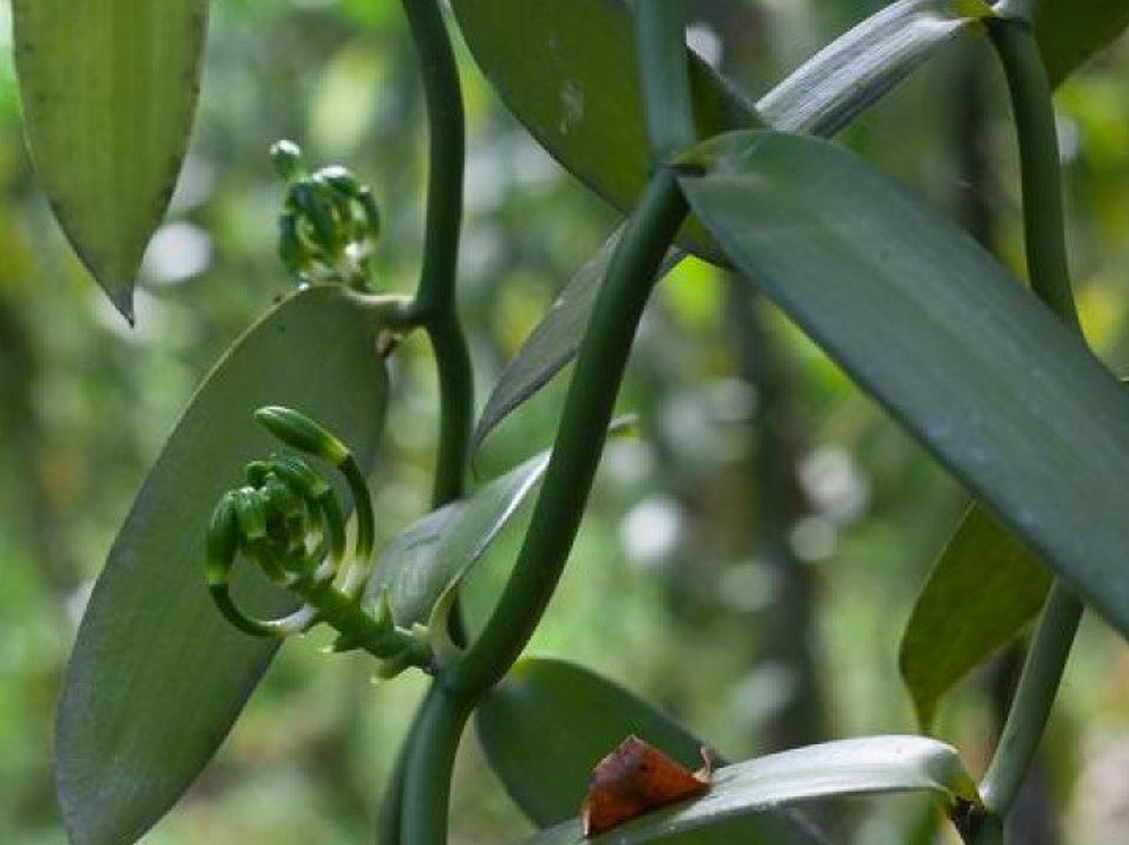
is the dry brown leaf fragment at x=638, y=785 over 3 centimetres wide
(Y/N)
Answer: N.
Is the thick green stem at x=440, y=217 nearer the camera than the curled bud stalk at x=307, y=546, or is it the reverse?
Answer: curled bud stalk
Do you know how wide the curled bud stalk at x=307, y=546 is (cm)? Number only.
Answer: 3.6
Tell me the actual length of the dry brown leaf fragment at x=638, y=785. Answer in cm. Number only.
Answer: 3.0
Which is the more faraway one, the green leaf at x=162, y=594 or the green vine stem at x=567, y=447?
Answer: green leaf
